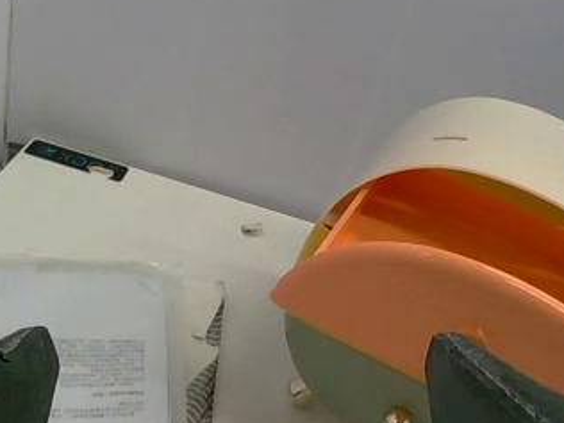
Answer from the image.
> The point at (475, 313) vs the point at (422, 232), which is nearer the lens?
point at (475, 313)
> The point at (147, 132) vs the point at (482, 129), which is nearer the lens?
point at (482, 129)
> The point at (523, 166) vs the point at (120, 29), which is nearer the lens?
point at (523, 166)
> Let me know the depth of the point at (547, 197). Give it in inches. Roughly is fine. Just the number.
16
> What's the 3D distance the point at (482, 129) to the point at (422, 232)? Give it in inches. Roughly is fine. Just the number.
4
